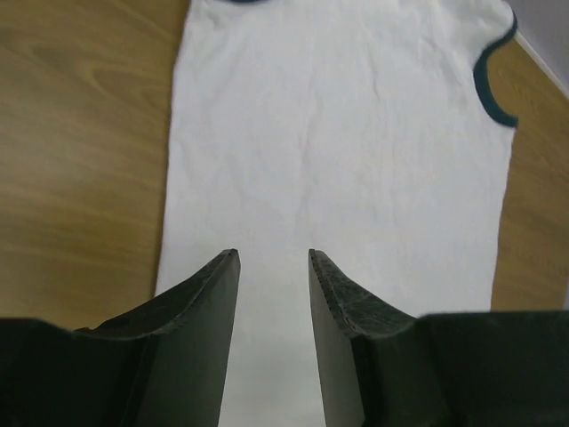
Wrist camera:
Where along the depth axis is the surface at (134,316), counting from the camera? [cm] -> roughly 7.9 cm
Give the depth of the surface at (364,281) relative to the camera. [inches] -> roughly 15.4 in
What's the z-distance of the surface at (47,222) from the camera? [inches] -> roughly 9.3 in
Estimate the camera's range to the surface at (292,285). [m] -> roughly 0.341 m
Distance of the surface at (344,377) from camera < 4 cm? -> no
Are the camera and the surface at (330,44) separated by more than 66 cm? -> no
